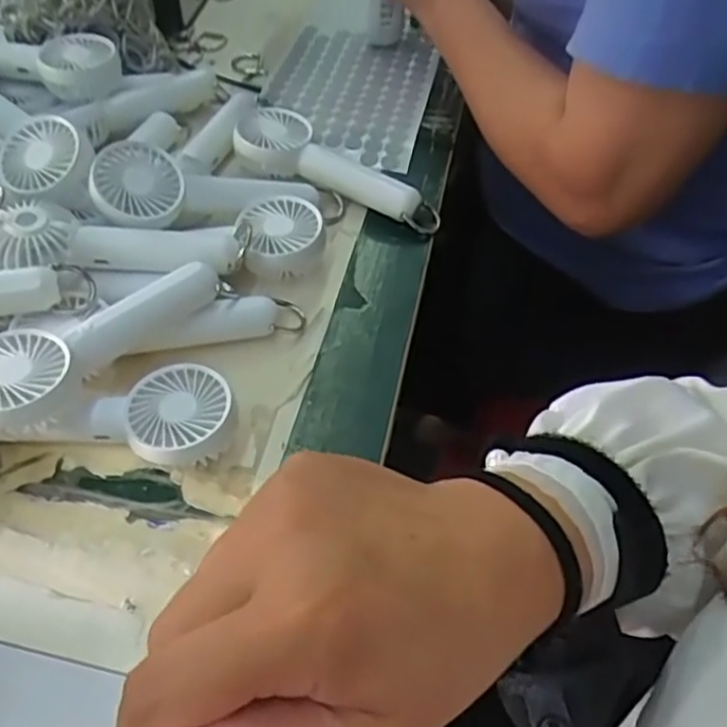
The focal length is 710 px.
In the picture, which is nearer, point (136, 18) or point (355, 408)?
point (355, 408)

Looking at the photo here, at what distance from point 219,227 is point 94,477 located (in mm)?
173

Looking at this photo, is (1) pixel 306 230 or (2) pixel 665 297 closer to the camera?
(1) pixel 306 230

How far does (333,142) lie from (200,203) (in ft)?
0.485

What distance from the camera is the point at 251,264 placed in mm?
447

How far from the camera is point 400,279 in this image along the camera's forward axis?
0.466 m

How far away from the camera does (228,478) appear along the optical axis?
37.3 centimetres

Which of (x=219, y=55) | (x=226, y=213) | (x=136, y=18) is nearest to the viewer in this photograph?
(x=226, y=213)

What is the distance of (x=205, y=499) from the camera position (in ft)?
1.200

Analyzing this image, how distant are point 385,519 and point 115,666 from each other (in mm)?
193

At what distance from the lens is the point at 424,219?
51.0 cm

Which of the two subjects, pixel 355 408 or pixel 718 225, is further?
pixel 718 225

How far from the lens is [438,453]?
3.762 ft

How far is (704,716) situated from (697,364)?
0.631 meters

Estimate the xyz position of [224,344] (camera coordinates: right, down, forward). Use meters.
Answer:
(-0.082, -0.011, 0.419)

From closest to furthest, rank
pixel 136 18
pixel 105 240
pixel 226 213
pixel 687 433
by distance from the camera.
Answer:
1. pixel 687 433
2. pixel 105 240
3. pixel 226 213
4. pixel 136 18

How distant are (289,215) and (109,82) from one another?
0.200 m

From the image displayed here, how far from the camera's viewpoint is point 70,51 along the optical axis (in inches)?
20.53

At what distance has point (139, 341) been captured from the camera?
0.392m

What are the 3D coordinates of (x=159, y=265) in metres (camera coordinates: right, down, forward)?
(-0.122, -0.059, 0.425)

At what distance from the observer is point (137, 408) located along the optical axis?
364mm

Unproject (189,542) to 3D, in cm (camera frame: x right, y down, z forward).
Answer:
(-8.7, 8.9, 35.1)

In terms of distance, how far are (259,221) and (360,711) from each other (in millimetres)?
334
